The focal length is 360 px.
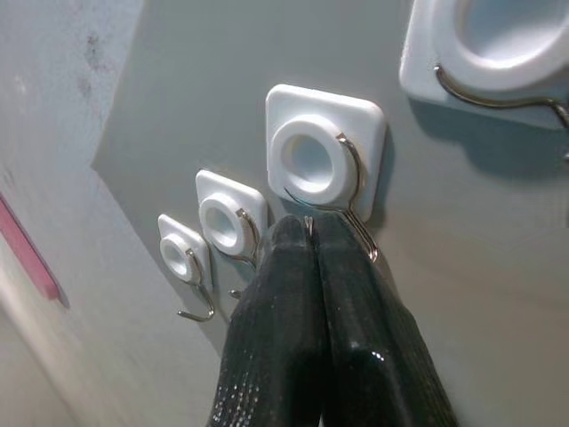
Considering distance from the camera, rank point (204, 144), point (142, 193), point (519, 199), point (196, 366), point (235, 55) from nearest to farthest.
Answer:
point (519, 199), point (235, 55), point (204, 144), point (142, 193), point (196, 366)

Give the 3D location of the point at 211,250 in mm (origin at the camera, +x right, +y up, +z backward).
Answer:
(-40, -22, -193)

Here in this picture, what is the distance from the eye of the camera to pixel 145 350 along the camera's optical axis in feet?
1.18

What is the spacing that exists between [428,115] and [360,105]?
1.9 cm

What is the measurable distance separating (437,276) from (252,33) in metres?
0.10

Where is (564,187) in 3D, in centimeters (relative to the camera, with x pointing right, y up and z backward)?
(6.3, 0.5, -8.1)

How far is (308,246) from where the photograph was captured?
3.07 inches

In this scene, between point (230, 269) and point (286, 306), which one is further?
point (230, 269)

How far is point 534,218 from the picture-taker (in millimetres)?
88

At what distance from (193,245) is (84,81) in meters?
0.13

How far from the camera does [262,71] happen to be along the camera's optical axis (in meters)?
0.12

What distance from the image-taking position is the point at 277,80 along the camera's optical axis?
12.2 cm

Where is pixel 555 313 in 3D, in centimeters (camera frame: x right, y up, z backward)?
(7.1, -2.8, -9.5)

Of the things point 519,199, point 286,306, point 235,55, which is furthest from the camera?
point 235,55

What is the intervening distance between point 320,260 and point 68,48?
9.36 inches

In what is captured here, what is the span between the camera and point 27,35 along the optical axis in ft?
0.87

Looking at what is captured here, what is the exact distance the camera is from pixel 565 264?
8.8 centimetres

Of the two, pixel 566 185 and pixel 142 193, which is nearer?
pixel 566 185

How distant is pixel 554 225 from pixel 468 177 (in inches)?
0.88

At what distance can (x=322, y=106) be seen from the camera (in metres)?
0.11

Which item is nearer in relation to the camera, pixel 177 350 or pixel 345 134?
pixel 345 134

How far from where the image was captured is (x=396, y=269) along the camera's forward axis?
12.0cm
